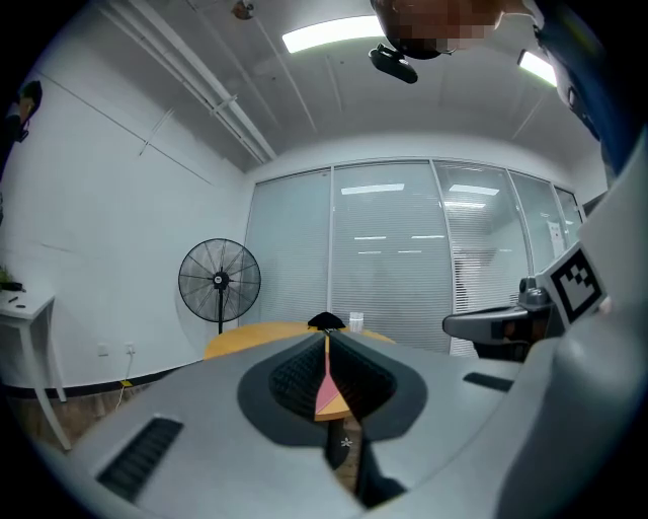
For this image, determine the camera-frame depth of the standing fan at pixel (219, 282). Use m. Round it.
It's roughly 1.2m from the lens.
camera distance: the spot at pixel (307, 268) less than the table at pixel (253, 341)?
No.
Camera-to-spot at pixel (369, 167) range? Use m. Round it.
I'd say 1.4m.
